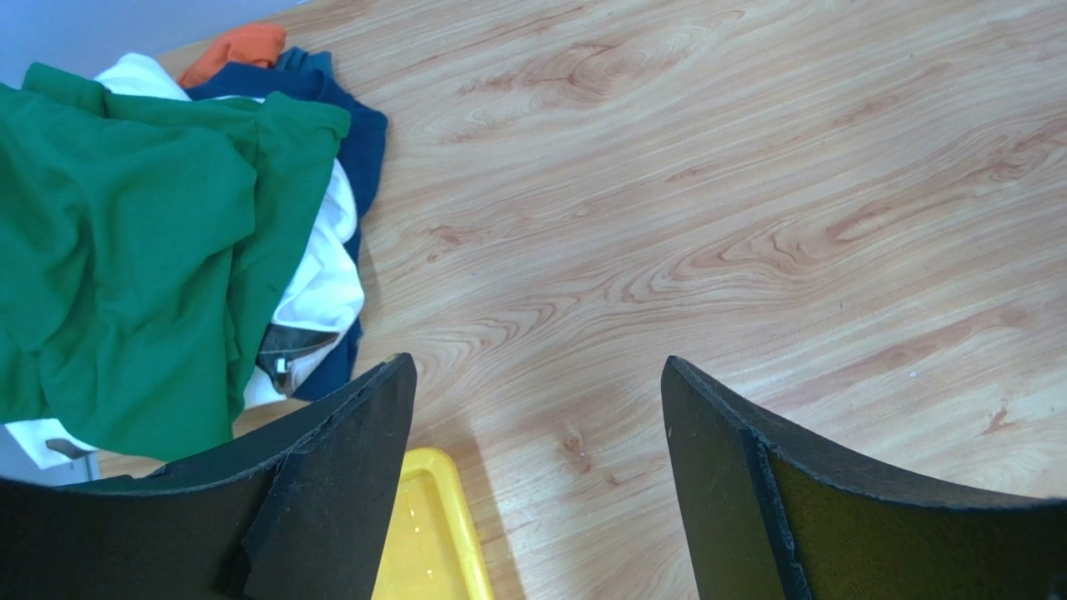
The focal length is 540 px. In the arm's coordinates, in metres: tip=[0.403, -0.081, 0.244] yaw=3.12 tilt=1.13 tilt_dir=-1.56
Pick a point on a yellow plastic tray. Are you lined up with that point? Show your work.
Yellow plastic tray: pixel (431, 569)
Where the gripper would land if lowered straight down: (563, 416)
Gap right in the image ≈ -0.087 m
Gap up in the image ≈ -0.100 m
Image right, in the arm's axes = (cos(yaw), sin(yaw)) = (cos(3.12), sin(3.12)) = (-1.000, 0.022)
Image up, in the arm's axes = (-sin(yaw), cos(yaw)) = (-0.022, -1.000)
Move = gap right × image right + gap up × image up = -0.087 × (-1.000, 0.022) + (-0.100) × (-0.022, -1.000) = (0.089, 0.098) m
Target = tip + move = (0.403, -0.081) + (0.089, 0.098) = (0.492, 0.017) m
Distance to move = √(0.089² + 0.098²) = 0.132 m
Lined up (within 0.02 m)? 0.132 ≥ 0.02, so no
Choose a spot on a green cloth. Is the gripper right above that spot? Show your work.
Green cloth: pixel (161, 190)
Where the gripper would land if lowered straight down: (563, 416)
Gap right in the image ≈ -0.194 m
Gap up in the image ≈ 0.100 m
Image right, in the arm's axes = (cos(yaw), sin(yaw)) = (cos(3.12), sin(3.12)) = (-1.000, 0.022)
Image up, in the arm's axes = (-sin(yaw), cos(yaw)) = (-0.022, -1.000)
Move = gap right × image right + gap up × image up = -0.194 × (-1.000, 0.022) + 0.100 × (-0.022, -1.000) = (0.192, -0.104) m
Target = tip + move = (0.403, -0.081) + (0.192, -0.104) = (0.595, -0.185) m
Distance to move = √(0.192² + (-0.104)²) = 0.218 m
Lined up (within 0.02 m)? 0.218 ≥ 0.02, so no
